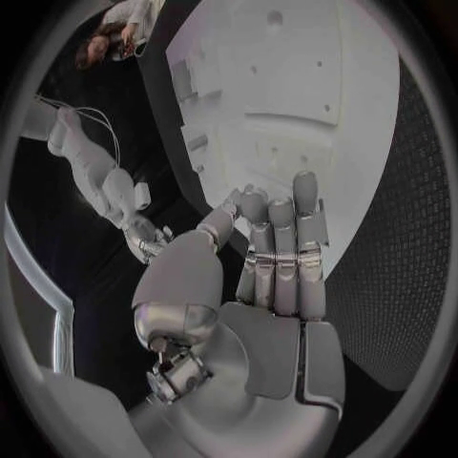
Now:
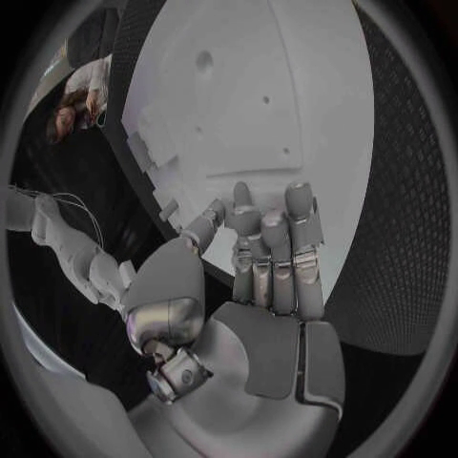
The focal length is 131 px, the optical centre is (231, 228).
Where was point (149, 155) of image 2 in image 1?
[191, 85]
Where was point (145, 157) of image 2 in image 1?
[185, 87]
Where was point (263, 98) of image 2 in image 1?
[317, 62]
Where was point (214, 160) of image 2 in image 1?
[259, 100]
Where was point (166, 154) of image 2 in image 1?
[212, 85]
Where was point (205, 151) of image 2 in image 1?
[253, 90]
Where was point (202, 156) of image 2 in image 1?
[249, 95]
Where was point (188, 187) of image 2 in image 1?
[224, 123]
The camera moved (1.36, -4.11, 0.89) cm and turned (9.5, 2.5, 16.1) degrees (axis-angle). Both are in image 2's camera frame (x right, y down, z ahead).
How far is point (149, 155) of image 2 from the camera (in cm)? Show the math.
Same point in image 1: (191, 85)
Lens distortion: too large to triangulate
Depth by eye ≈ 18.3 cm
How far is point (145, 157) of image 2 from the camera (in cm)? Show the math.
Same point in image 1: (185, 87)
Lens distortion: too large to triangulate
Depth by eye ≈ 18.1 cm
